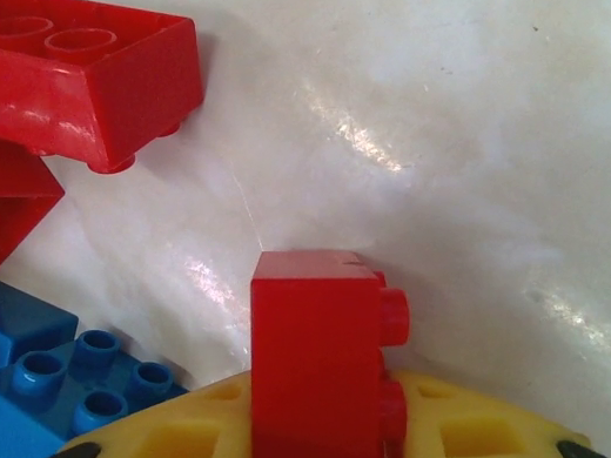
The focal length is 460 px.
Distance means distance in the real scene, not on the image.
**Question:** Please estimate how far the spot at (388, 409) lies from the spot at (84, 184). Tell me briefly.
**Answer:** Straight line: 9.2 centimeters.

**Question:** Please estimate how far the spot at (46, 406) lies from the spot at (89, 197). Tell me briefly.
**Answer:** Straight line: 5.0 centimeters.

**Question:** Please estimate how far the spot at (411, 341) lies from the spot at (69, 118). Tell me briefly.
**Answer:** Straight line: 7.8 centimeters.

